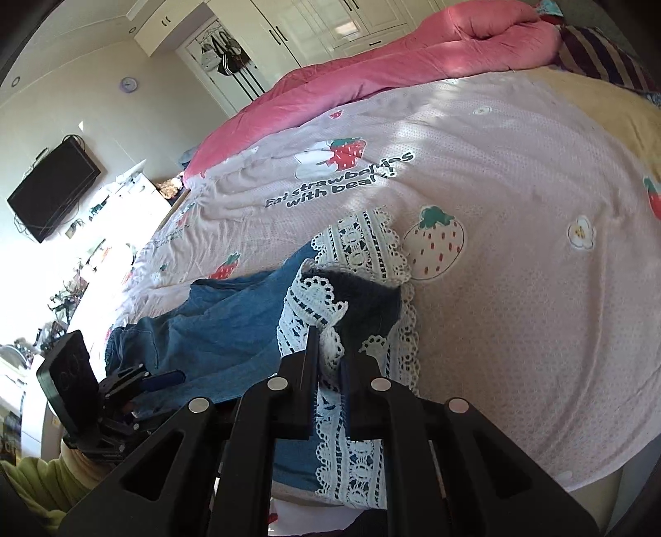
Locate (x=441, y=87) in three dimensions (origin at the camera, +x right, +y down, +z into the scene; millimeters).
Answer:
(245, -400, 401)

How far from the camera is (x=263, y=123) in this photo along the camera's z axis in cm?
70.7

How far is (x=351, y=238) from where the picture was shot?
211 millimetres

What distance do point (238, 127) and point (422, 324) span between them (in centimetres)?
95.6

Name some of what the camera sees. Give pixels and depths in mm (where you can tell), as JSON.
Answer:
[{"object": "wall TV", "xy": [49, 186]}, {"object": "pants", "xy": [223, 330], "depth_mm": 256}, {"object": "pink duvet", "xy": [413, 49]}, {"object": "lace cuff", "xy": [326, 355]}]

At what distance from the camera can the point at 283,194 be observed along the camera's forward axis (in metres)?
0.428

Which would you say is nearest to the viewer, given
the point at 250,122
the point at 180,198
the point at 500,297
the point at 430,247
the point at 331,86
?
the point at 500,297

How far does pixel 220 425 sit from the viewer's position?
0.212 feet

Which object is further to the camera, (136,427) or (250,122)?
(250,122)

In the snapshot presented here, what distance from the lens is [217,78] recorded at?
8.006ft

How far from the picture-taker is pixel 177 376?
0.716 feet

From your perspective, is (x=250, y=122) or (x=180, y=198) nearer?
(x=250, y=122)

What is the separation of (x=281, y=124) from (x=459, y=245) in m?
0.704

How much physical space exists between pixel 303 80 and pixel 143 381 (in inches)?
61.02

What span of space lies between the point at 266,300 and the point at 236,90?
366.6 centimetres

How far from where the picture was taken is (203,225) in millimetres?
547

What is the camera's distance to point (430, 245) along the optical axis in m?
0.193

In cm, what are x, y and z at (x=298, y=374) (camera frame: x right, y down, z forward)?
(-1.1, 3.8, 8.8)
